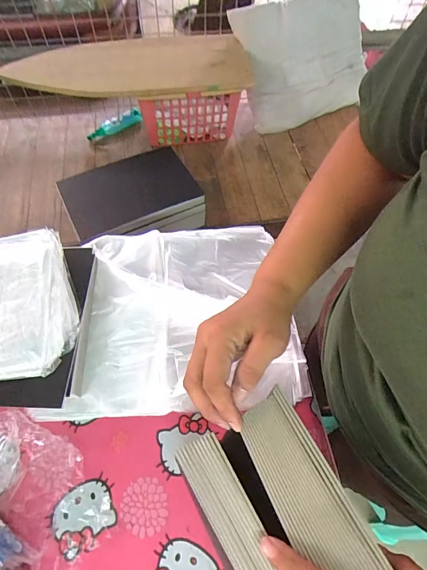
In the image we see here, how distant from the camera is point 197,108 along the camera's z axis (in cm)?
116.7

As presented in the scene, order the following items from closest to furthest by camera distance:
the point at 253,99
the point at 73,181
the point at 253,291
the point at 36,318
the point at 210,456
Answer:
1. the point at 210,456
2. the point at 253,291
3. the point at 36,318
4. the point at 73,181
5. the point at 253,99

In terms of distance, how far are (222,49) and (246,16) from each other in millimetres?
139

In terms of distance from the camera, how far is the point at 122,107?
1337 millimetres

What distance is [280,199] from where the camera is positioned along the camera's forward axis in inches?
48.21

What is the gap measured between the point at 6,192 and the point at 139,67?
59.9cm

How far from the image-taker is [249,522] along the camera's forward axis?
0.26 metres

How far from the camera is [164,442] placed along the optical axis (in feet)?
1.66

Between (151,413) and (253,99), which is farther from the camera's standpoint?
(253,99)

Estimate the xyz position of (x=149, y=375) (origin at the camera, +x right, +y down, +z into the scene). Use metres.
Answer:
(-0.100, 0.140, 0.539)

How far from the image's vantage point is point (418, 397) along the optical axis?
215 millimetres

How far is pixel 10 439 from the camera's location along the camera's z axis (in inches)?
18.52

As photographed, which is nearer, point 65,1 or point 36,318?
point 36,318

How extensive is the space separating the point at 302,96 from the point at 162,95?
530 millimetres

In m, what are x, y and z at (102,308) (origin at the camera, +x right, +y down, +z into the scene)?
(-0.188, 0.040, 0.591)

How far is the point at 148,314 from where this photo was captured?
56.8 centimetres

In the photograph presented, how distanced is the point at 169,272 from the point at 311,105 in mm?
1020

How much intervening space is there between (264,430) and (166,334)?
1.016 ft

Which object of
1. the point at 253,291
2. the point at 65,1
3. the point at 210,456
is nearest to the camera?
the point at 210,456

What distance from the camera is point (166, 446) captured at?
503 millimetres

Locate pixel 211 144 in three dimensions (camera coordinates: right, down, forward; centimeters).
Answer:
(-0.8, -52.5, 129.7)

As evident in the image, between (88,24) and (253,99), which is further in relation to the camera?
(253,99)

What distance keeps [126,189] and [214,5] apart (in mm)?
697
